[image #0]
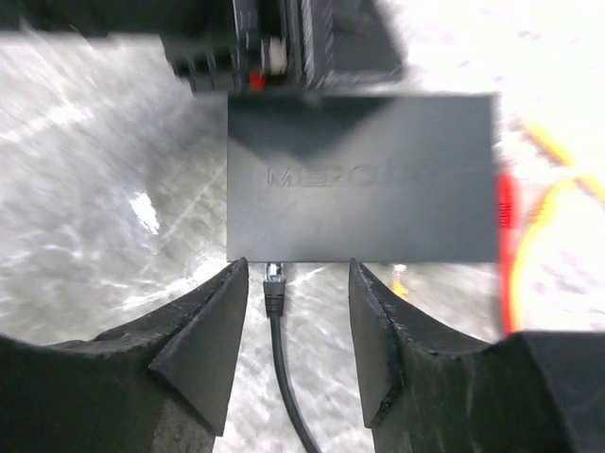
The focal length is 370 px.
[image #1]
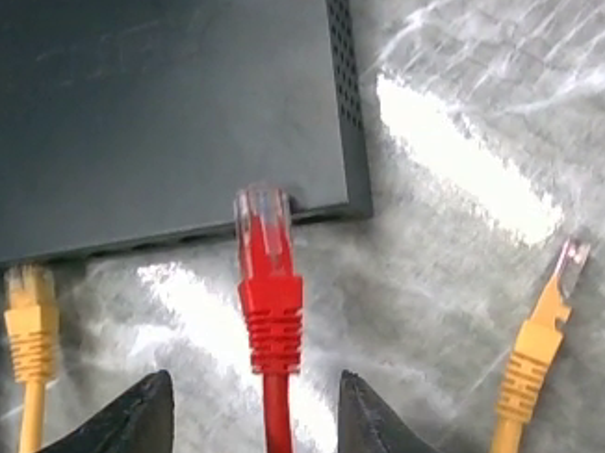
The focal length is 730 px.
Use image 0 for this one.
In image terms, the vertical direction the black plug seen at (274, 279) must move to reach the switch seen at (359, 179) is up.
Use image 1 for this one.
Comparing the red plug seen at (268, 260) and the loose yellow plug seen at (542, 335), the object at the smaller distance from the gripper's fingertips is the red plug.
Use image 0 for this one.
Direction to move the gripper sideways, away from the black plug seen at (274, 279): right.
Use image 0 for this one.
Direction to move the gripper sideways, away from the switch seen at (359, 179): left.
